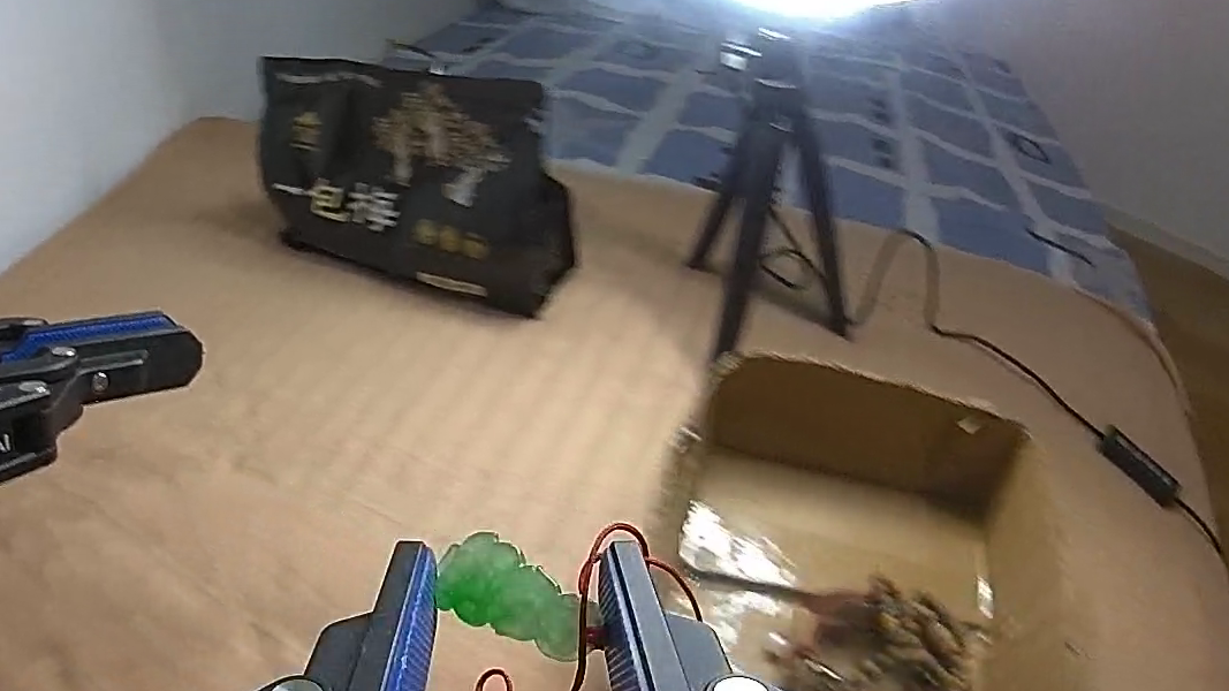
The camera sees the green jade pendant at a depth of 11.5 cm.
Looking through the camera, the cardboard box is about 26.0 cm away.
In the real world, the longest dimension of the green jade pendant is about 2.6 cm.
